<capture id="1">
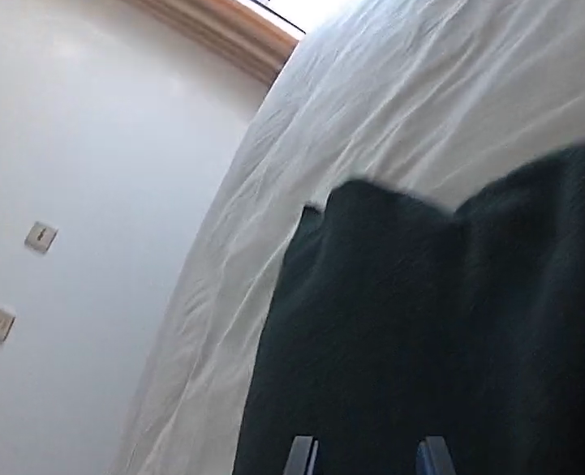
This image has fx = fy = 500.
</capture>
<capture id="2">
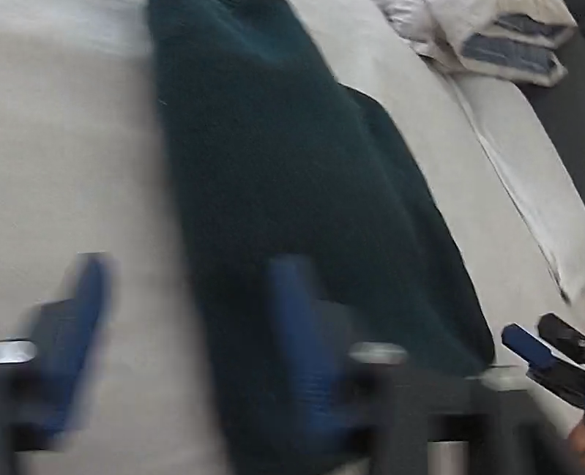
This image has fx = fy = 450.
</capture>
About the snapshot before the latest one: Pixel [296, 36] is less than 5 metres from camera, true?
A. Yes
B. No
A.
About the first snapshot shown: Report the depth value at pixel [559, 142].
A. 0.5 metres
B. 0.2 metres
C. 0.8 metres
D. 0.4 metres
B.
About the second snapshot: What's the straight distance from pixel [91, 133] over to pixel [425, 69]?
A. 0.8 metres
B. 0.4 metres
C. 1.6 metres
A.
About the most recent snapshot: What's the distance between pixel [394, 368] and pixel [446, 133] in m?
0.6 metres
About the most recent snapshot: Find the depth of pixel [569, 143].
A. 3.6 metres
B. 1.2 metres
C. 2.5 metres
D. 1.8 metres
B.
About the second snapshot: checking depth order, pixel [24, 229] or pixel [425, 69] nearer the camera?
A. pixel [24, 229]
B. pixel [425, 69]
A.
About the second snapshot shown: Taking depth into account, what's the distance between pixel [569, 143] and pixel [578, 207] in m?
0.3 metres
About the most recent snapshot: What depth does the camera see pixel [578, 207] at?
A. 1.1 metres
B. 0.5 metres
A.
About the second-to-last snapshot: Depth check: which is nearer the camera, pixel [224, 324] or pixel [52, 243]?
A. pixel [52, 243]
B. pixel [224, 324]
B.
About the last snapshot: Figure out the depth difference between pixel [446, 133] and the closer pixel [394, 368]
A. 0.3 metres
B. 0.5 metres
B.
